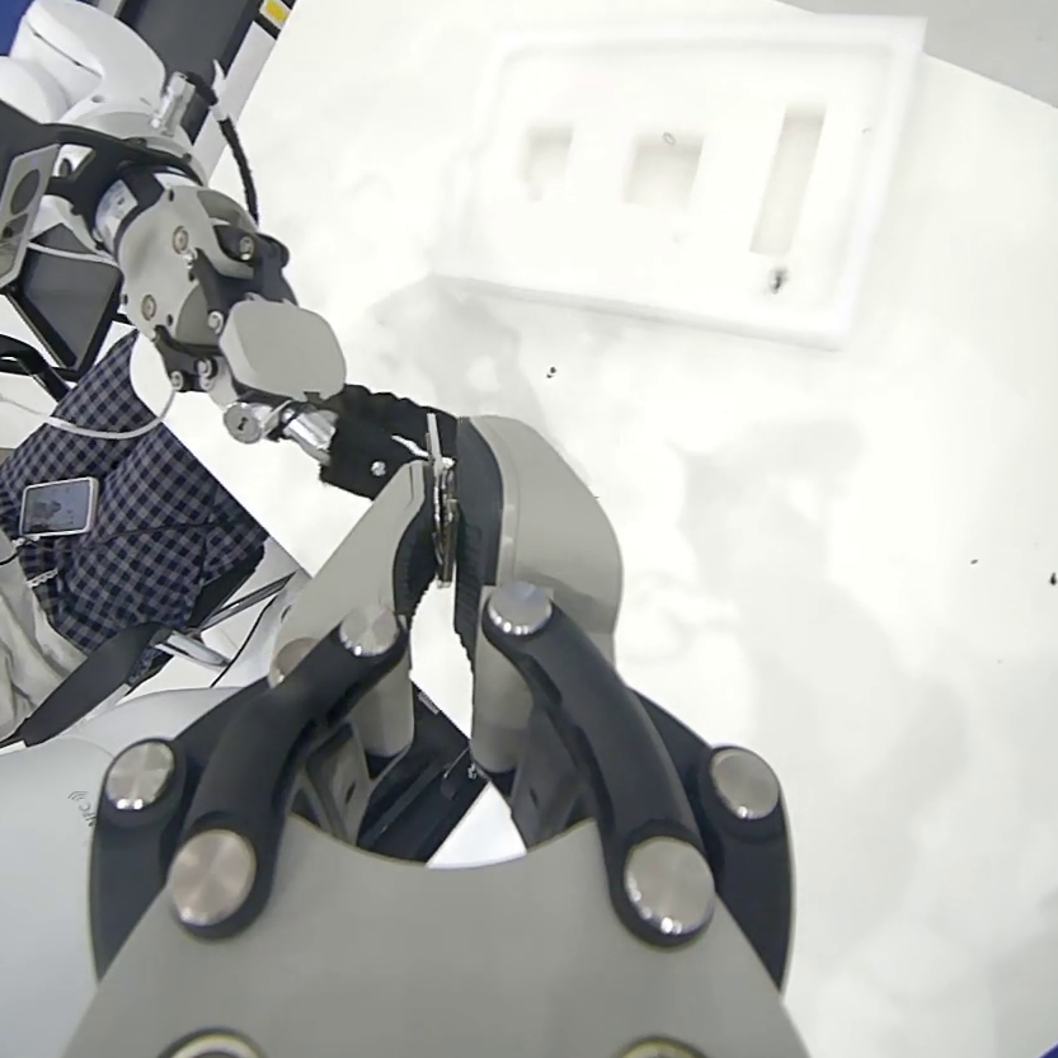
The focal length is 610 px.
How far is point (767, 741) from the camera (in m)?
0.417
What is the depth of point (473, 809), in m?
0.784
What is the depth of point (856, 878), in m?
0.388
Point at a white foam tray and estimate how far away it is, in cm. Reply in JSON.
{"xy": [689, 172], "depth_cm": 42.5}
